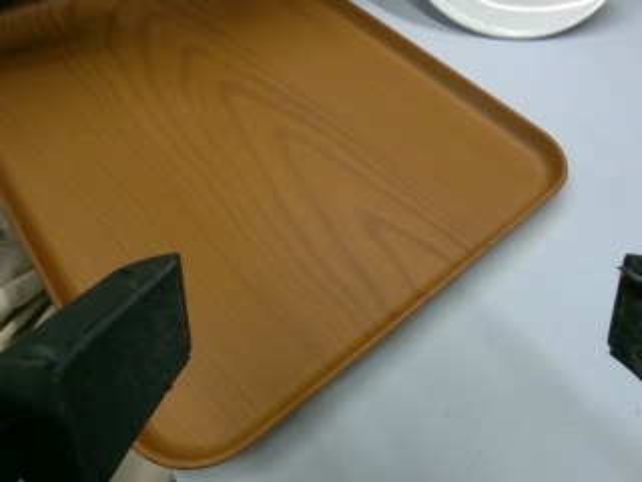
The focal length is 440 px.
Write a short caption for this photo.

An empty wood-grain tray rests on a pale surface between dark gripper fingers.

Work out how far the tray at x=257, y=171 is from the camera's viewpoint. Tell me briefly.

Looks like 0.255 m.

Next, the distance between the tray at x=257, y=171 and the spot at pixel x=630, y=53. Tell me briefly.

It's about 0.307 m.

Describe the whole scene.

A brown tray with a wood-grain pattern and rounded corners lies on a pale, bluish-white surface. Part of a white, rounded dish shows at the top right, and some beige fabric-like material is visible at the left edge. Dark gripper fingers come into view at the left and right sides.

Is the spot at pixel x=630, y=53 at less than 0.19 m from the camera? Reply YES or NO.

NO.

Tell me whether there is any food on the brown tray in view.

No, the visible part is empty.

